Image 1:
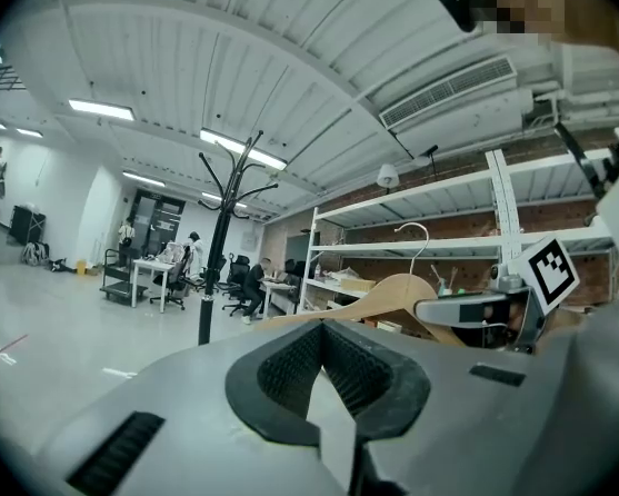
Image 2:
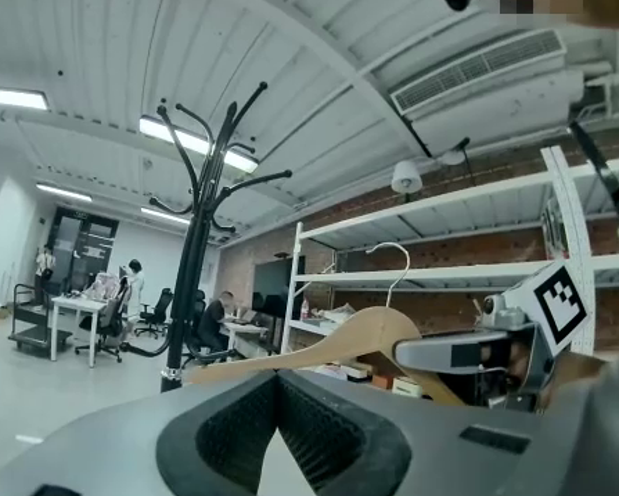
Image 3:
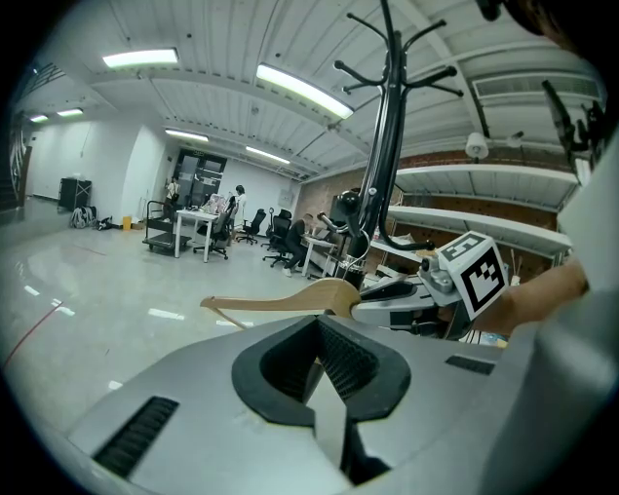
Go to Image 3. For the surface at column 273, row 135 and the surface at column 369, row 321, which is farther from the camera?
The farther one is the surface at column 273, row 135.

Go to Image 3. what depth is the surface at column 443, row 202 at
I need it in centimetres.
Roughly 137 centimeters from the viewpoint.

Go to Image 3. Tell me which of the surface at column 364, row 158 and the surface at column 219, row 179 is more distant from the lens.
The surface at column 219, row 179 is further.

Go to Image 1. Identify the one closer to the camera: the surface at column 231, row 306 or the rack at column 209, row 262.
The rack at column 209, row 262 is closer.

